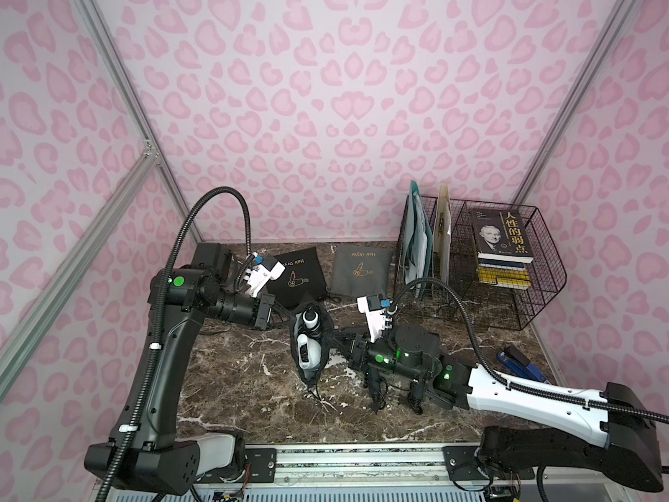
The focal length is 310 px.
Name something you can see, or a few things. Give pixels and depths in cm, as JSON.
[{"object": "black wire file rack", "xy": [490, 261], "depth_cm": 92.0}, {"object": "yellow striped book", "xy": [516, 273], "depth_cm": 96.0}, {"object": "black portrait book", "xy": [503, 235], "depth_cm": 93.6}, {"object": "grey hair dryer pouch", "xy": [358, 271], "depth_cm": 113.6}]
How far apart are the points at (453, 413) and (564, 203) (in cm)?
69.4
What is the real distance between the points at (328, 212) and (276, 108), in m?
0.397
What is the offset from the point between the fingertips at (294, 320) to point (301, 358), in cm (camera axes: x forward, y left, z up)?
1.9, -1.3, -8.4
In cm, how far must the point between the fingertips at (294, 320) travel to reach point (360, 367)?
16.4
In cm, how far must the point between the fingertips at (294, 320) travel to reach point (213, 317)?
16.4
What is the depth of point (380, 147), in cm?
99.7
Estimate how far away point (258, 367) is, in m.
0.913
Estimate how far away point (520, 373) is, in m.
0.887
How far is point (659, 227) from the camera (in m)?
0.675
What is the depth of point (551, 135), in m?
0.930
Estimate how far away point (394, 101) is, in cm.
88.9
